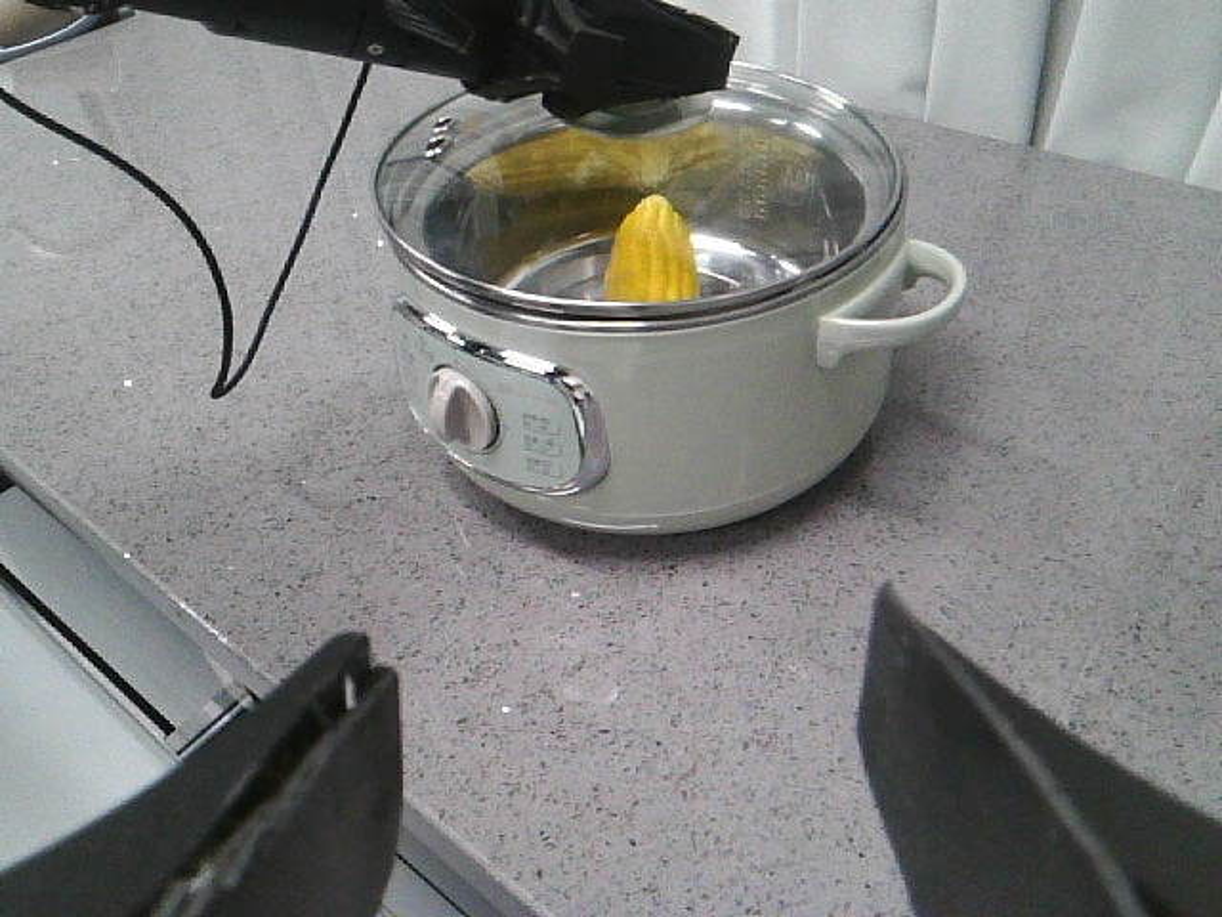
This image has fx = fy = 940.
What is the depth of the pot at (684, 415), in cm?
39.6
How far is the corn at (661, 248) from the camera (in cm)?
47.6
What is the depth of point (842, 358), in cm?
38.1
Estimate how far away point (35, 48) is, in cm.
102.9
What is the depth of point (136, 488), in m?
0.503
